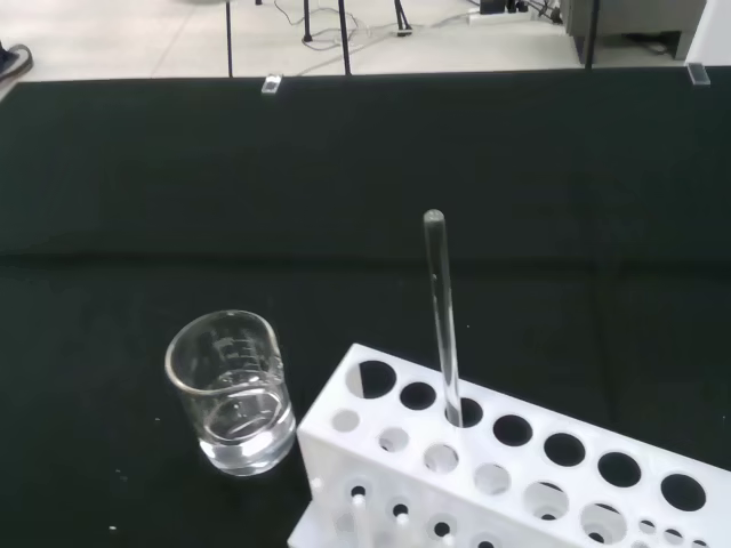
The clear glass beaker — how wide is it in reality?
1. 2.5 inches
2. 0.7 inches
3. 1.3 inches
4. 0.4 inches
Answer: 1
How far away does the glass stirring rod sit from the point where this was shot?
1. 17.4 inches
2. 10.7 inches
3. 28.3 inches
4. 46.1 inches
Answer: 2
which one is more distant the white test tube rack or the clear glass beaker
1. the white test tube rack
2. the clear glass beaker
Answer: 2
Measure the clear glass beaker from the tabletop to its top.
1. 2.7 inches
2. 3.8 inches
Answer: 2
